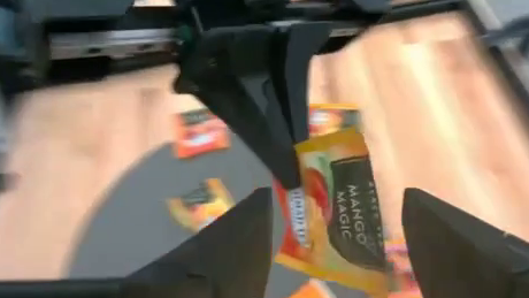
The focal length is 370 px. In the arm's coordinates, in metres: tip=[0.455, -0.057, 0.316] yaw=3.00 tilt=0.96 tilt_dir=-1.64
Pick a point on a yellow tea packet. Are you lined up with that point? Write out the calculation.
Yellow tea packet: at (343, 213)
Spot straight below the gripper: (344, 256)
Error right in the picture ≈ 0.001 m
Error up in the picture ≈ 0.016 m
Picture right, in the arm's axes = (cos(yaw), sin(yaw)) = (cos(3.00), sin(3.00)) = (-0.990, 0.141)
Picture up, in the arm's axes = (-sin(yaw), cos(yaw)) = (-0.141, -0.990)
Move = error right * picture right + error up * picture up = 0.001 * (-0.990, 0.141) + 0.016 * (-0.141, -0.990) = (-0.003, -0.016) m
Goal = tip + move = (0.455, -0.057) + (-0.003, -0.016) = (0.452, -0.073) m
Distance to move = sqrt((-0.003)^2 + (-0.016)^2) = 0.016 m
Lined up (within 0.02 m)? 0.016 < 0.02, so yes
